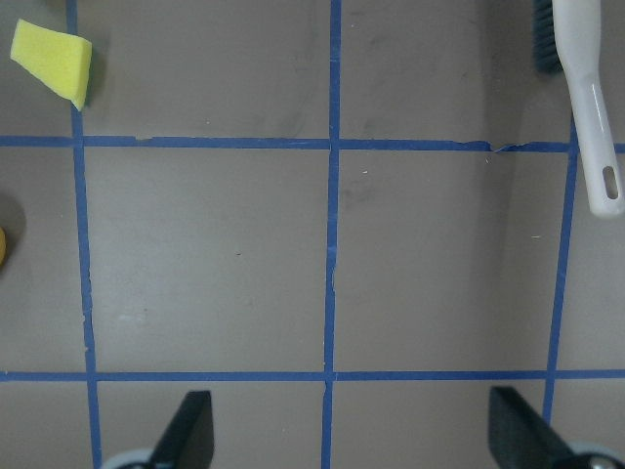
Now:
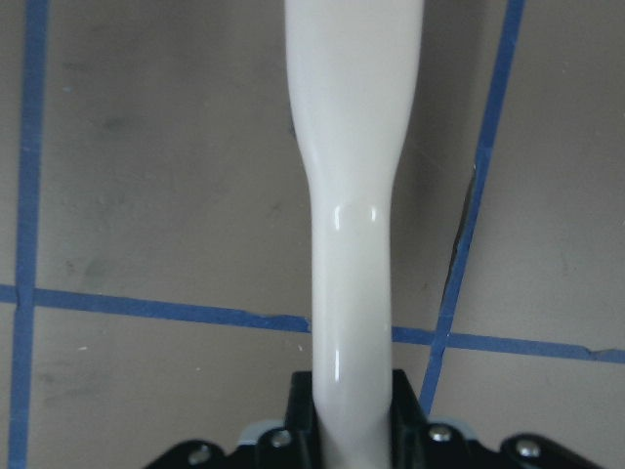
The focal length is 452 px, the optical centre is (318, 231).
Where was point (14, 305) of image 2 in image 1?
[329, 150]
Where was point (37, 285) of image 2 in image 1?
[340, 137]
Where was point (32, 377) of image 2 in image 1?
[339, 193]
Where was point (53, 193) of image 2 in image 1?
[346, 83]
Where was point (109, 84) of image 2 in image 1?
[372, 18]
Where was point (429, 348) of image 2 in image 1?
[567, 153]
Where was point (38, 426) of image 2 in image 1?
[343, 223]
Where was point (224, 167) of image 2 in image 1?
[434, 55]
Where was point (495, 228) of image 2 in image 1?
[598, 69]
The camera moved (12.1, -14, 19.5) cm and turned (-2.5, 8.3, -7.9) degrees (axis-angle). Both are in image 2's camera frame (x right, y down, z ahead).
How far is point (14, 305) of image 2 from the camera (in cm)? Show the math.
Same point in image 1: (329, 150)
Lens distortion: small
Corrected for the turn = (329, 150) rotated by (2.5, -8.3, 7.9) degrees = (276, 127)
Shift in x = 276 - 14 = 262 px
Pixels from centre = 276 - 318 = -42 px
Depth = (focal length × move right - pixels from centre × move ahead) / shift = (452 × 12.1 - (-42) × 19.5) / 262 = (5469.2 - (-819)) / 262 = 6288.2 / 262 = 24.0 cm
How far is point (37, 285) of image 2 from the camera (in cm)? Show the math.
Same point in image 1: (340, 137)
Lens distortion: small
Corrected for the turn = (340, 137) rotated by (2.5, -8.3, 7.9) degrees = (289, 116)
Shift in x = 289 - 37 = 252 px
Pixels from centre = 289 - 318 = -29 px
Depth = (focal length × move right - pixels from centre × move ahead) / shift = (452 × 12.1 - (-29) × 19.5) / 252 = (5469.2 - (-565.5)) / 252 = 6034.7 / 252 = 23.9 cm
